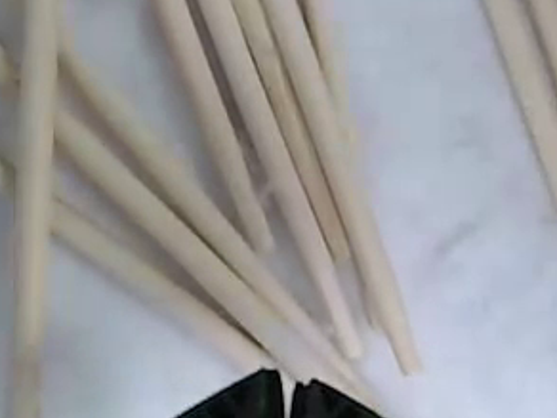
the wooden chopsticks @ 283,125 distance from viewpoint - 16.9 centimetres
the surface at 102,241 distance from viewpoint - 16.3 centimetres
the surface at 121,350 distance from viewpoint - 16.2 centimetres
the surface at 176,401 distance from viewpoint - 16.3 centimetres
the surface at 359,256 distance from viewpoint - 16.6 centimetres
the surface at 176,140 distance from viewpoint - 16.7 centimetres
